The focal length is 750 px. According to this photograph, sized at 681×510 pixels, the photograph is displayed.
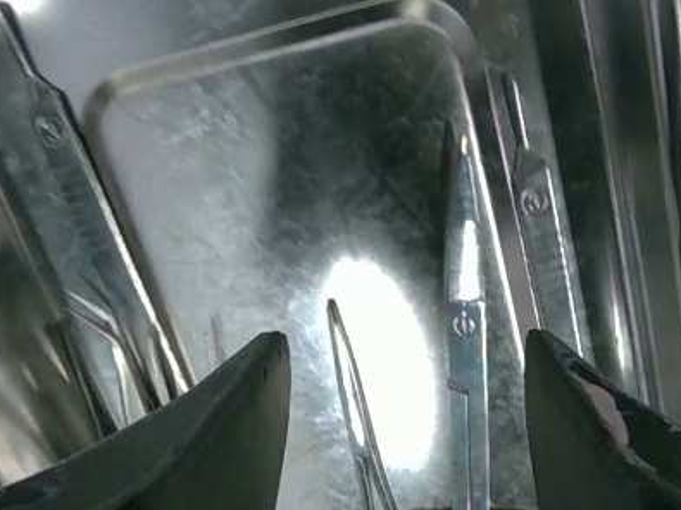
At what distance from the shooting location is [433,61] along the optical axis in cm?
16.6

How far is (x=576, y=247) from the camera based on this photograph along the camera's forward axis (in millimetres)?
178

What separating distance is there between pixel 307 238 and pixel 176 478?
0.107 m

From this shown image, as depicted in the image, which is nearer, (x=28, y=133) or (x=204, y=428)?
(x=204, y=428)

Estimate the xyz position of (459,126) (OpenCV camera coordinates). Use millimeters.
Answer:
(28, -30, 171)

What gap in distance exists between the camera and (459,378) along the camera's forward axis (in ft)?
0.629

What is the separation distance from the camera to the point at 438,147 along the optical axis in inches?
6.81

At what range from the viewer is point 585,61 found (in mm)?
163

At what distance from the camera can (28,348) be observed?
0.633 feet

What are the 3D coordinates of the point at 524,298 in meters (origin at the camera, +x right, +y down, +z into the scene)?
(0.046, 0.011, 0.183)

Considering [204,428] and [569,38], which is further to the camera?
[569,38]

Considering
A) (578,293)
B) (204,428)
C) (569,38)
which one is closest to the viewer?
(204,428)

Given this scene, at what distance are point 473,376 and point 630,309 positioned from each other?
0.044 meters

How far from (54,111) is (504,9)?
0.106m

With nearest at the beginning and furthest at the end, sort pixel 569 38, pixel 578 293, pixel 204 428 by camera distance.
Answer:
pixel 204 428
pixel 569 38
pixel 578 293

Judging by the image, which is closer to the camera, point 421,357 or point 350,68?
point 350,68

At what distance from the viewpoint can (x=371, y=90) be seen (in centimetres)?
17.0

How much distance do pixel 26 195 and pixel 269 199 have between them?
0.194 ft

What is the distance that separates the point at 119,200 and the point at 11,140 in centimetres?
2.8

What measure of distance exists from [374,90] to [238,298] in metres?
0.062

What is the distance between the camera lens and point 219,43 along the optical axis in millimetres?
170

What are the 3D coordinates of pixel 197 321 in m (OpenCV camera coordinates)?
(-0.036, 0.017, 0.194)

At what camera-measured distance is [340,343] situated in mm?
193
